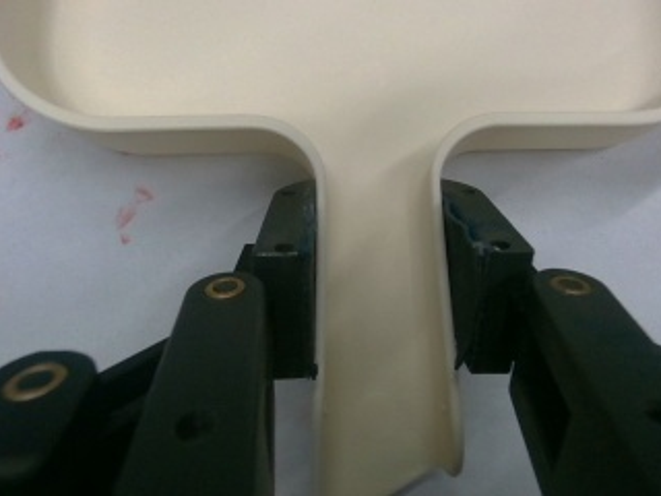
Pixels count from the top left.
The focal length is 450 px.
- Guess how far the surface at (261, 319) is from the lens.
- 6.5cm
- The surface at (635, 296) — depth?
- 10.4cm
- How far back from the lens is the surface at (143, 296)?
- 11.2cm
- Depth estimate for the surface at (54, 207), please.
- 11.8cm
